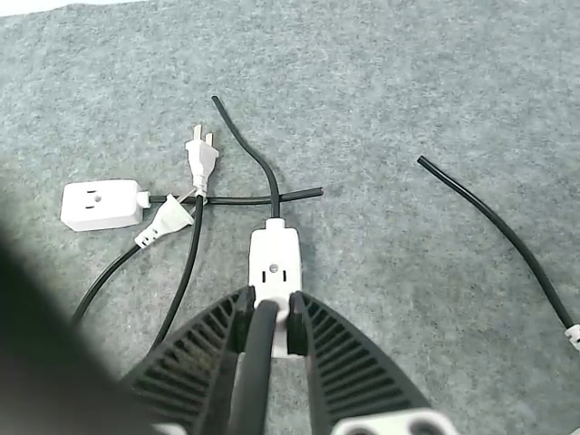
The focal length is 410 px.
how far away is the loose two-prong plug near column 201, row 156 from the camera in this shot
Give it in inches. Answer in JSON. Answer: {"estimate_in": 11.1}
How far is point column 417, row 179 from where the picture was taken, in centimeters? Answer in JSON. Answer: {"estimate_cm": 26.4}
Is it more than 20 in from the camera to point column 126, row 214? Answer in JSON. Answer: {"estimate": false}
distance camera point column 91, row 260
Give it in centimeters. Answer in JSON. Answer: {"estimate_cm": 28.2}
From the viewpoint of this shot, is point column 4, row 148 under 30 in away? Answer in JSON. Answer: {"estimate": true}
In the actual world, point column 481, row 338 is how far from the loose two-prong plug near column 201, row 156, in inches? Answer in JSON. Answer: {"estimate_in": 8.1}
